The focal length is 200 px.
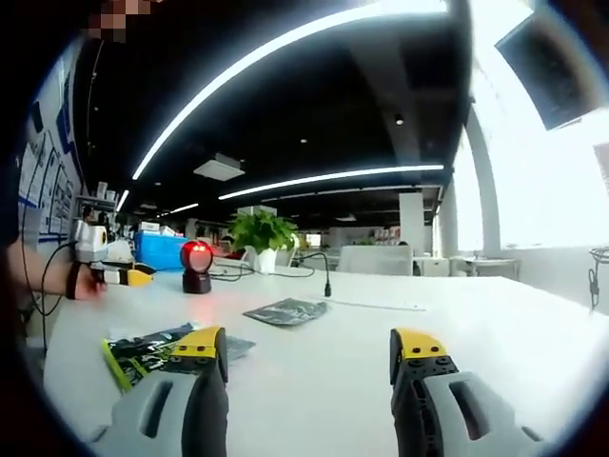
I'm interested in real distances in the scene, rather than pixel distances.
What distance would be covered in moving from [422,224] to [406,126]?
122.83 inches

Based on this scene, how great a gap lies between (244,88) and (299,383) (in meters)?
2.836

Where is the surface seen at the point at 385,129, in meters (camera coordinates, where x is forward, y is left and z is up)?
(2.739, -1.093, 1.652)

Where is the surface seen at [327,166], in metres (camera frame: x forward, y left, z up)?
(4.053, -0.241, 1.438)

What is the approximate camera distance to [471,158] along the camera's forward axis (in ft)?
7.059

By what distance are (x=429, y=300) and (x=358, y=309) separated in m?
0.208

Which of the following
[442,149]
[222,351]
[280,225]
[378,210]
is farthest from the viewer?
[378,210]

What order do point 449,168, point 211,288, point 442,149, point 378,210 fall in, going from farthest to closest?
point 378,210 → point 449,168 → point 442,149 → point 211,288

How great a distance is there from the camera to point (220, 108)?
7.360 feet

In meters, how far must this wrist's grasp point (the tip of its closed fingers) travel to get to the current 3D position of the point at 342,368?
0.106

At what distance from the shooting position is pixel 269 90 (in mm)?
2052

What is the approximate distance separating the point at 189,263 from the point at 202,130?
332.7 cm

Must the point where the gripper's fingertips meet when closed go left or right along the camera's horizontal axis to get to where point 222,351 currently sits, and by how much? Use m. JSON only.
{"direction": "left", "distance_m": 0.062}

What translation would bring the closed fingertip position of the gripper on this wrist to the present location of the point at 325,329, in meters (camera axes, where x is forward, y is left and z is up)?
(0.171, -0.004, -0.097)

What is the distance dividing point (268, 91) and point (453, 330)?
282.9 cm

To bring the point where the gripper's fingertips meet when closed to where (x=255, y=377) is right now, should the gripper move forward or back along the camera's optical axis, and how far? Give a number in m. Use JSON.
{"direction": "forward", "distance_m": 0.028}

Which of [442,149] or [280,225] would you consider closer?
[280,225]

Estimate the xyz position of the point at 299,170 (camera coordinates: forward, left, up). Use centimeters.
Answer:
(429.6, 37.5, 141.3)

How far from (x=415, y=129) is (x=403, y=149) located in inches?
23.03

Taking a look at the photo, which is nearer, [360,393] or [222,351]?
[222,351]

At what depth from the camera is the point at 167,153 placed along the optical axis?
3.149 meters

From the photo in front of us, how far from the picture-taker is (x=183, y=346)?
7.2 centimetres

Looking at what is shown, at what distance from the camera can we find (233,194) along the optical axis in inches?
197.54

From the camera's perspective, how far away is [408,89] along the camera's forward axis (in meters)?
1.823

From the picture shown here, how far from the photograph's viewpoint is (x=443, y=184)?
4260mm

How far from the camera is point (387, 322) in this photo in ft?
1.069

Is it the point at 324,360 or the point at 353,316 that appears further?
the point at 353,316
